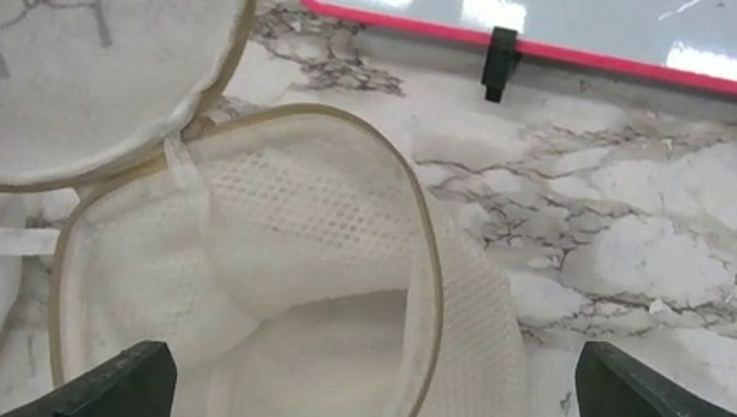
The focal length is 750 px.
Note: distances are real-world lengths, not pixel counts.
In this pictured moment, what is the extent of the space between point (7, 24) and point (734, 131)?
33.9 centimetres

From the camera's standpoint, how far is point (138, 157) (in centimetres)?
28.5

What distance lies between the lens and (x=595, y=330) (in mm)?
363

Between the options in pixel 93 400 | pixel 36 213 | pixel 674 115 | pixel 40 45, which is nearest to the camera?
pixel 93 400

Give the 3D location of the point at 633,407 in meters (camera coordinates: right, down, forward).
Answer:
(0.041, 0.031, 0.112)

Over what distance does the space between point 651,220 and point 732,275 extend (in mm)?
48

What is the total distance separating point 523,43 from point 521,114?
42 millimetres

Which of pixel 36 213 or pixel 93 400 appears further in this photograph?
pixel 36 213

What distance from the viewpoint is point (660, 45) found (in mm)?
373

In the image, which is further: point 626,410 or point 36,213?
point 36,213

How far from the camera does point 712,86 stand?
0.367 meters

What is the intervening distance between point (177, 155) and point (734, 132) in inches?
11.14

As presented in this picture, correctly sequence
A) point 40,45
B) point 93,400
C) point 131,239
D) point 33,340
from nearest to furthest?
point 93,400 < point 40,45 < point 131,239 < point 33,340

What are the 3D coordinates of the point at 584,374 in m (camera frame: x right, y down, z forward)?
(0.043, 0.033, 0.143)

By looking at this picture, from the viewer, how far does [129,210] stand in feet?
0.959

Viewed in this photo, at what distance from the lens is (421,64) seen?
0.451 metres

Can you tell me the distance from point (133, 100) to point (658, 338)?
0.261m

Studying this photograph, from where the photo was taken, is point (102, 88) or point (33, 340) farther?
point (33, 340)

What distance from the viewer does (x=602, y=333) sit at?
0.362 meters

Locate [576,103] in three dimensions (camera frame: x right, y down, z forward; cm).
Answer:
(11.6, -5.8, 41.6)

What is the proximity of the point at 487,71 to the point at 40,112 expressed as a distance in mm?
225

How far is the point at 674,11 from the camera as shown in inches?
14.56

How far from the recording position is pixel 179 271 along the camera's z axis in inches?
11.91
